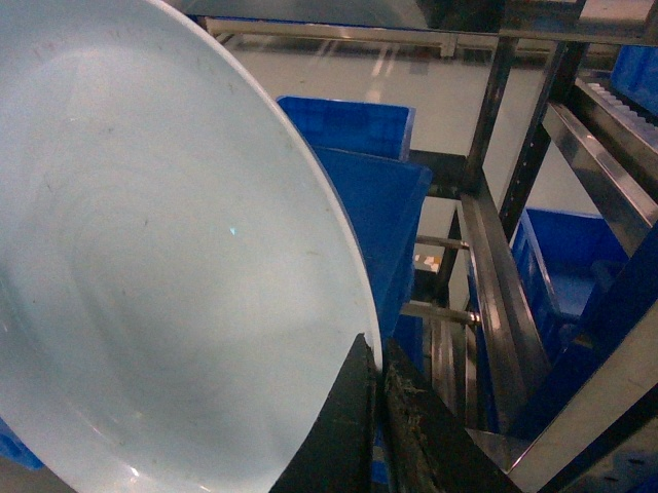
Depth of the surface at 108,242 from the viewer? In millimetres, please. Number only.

133

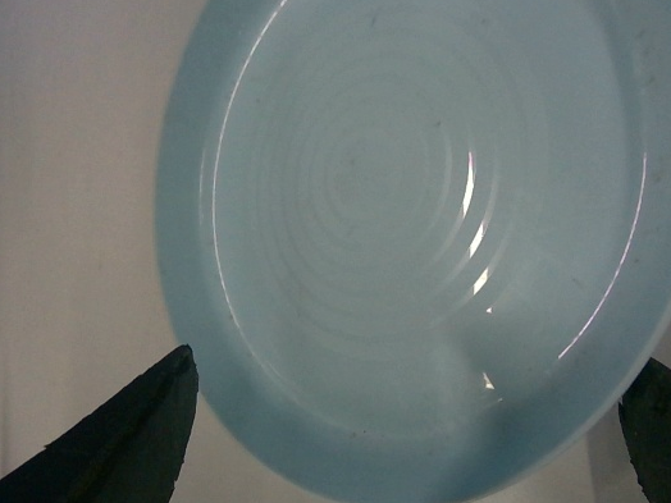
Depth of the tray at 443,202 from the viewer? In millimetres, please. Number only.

140

